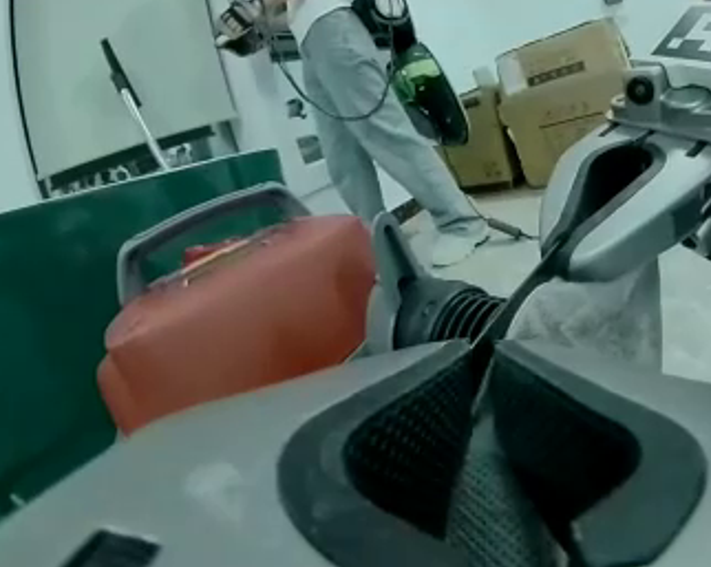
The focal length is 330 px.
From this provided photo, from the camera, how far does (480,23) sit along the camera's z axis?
75.43 inches

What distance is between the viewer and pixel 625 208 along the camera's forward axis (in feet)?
0.380

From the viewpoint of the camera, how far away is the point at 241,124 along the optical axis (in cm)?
133.4

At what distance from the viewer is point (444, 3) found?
1.666m

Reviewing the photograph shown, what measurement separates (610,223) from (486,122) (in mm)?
1419

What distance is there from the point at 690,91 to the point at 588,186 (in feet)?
0.276

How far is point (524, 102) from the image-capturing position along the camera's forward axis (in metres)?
1.092

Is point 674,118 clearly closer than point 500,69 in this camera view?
Yes

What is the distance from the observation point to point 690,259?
0.504 m

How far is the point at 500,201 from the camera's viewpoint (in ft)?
4.444

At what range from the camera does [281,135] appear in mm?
1283

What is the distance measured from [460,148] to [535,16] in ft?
5.468

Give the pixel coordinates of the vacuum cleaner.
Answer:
[237, 312]

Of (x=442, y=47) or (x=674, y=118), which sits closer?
(x=674, y=118)

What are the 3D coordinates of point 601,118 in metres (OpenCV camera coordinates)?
(0.896, -0.586, 0.894)

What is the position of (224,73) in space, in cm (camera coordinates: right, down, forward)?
(-59.4, -80.2, 122.5)

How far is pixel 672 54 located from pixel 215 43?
1563 mm
